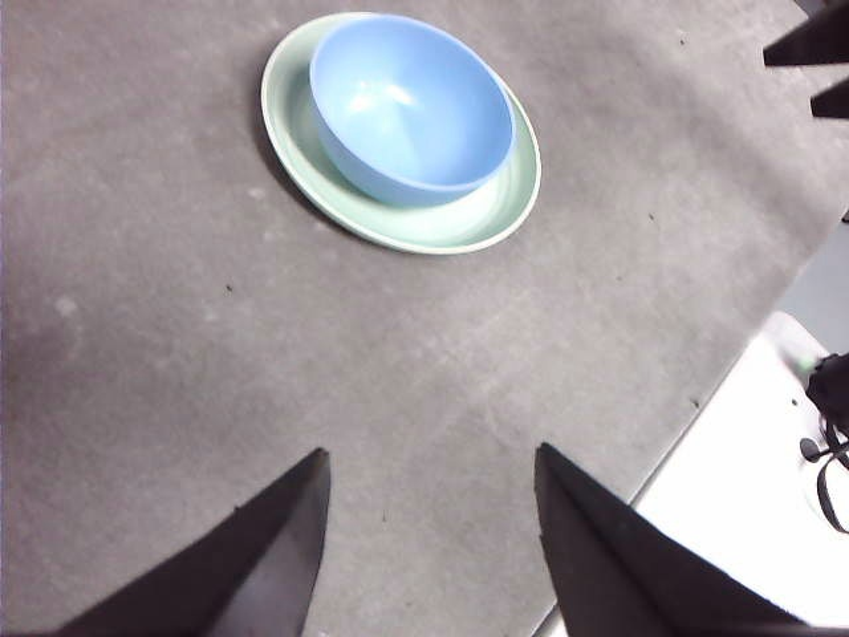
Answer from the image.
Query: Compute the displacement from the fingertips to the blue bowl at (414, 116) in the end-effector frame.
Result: 1.6 centimeters to the left, 5.5 centimeters up and 37.4 centimeters forward
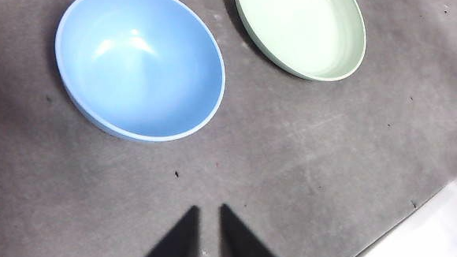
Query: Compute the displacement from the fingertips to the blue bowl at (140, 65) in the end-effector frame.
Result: 6.6 centimeters to the left, 1.0 centimeters up and 22.7 centimeters forward
